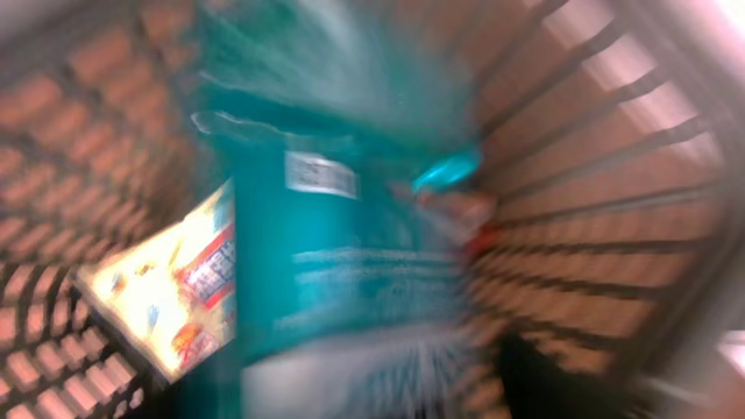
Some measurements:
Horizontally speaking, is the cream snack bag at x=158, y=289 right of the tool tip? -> No.
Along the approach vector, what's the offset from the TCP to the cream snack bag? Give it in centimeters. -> Roughly 18.2 cm.
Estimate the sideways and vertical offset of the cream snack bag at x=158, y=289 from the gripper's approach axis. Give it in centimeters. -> 18.0 cm to the left, 12.5 cm down.
